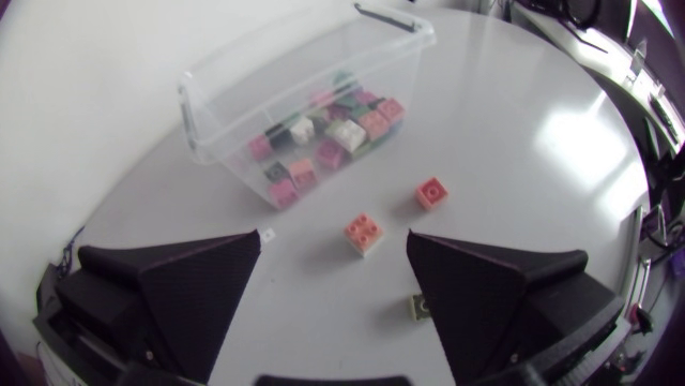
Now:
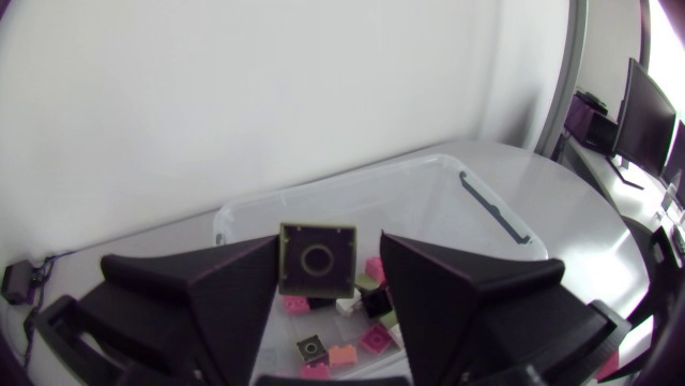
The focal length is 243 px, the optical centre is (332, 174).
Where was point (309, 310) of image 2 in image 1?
[272, 149]
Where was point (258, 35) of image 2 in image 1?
out of view
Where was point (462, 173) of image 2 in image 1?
[357, 4]
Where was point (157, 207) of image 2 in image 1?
[141, 137]
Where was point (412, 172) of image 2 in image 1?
[315, 13]
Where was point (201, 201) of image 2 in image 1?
[175, 116]
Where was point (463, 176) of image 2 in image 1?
[358, 6]
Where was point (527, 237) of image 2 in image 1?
[414, 24]
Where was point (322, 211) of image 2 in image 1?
[252, 55]
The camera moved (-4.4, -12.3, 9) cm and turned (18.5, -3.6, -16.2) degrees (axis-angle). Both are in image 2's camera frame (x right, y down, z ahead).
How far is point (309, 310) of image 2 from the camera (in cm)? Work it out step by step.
In image 1: (272, 149)
Lens distortion: too large to triangulate
Depth ~ 29.7 cm
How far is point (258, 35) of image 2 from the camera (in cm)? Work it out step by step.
In image 1: out of view, so can't triangulate
Depth ~ 32.7 cm
